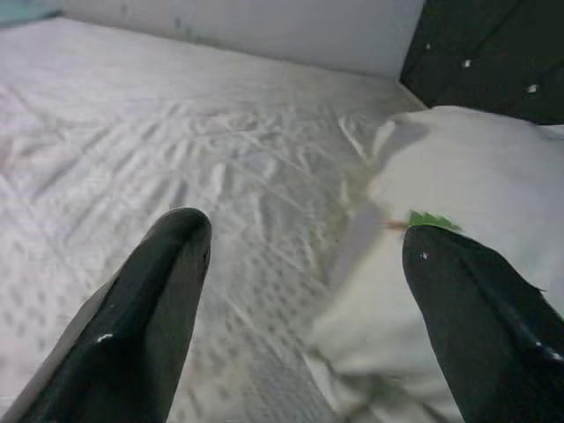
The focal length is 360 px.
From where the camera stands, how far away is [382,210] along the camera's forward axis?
1.218ft

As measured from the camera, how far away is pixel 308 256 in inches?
17.78

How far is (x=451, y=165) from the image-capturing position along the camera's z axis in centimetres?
39.2

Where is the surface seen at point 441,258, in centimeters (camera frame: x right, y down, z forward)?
(3.6, 1.1, 8.4)

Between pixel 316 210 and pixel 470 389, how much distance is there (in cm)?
47.7

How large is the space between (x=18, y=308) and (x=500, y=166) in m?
0.48

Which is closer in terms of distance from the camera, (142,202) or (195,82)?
(142,202)

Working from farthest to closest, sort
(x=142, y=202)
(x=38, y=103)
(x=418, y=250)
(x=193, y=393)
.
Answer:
1. (x=38, y=103)
2. (x=142, y=202)
3. (x=193, y=393)
4. (x=418, y=250)

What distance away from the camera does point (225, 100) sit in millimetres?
866

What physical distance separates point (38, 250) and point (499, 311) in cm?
42.7

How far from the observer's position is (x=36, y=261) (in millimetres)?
362

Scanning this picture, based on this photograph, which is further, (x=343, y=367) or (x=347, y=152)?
(x=347, y=152)

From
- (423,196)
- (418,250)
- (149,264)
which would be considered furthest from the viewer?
(423,196)

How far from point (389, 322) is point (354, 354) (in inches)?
1.52

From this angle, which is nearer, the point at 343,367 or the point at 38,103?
the point at 343,367

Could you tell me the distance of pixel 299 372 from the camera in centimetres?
32.0

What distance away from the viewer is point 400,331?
264mm

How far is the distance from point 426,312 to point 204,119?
71.9 centimetres

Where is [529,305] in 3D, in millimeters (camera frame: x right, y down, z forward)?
(43, 17, 64)

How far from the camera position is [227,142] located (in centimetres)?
67.8

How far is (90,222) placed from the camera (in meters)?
0.42

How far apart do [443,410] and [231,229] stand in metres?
0.30

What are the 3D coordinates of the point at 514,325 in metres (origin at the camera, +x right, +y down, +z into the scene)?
(0.039, 0.020, 0.061)
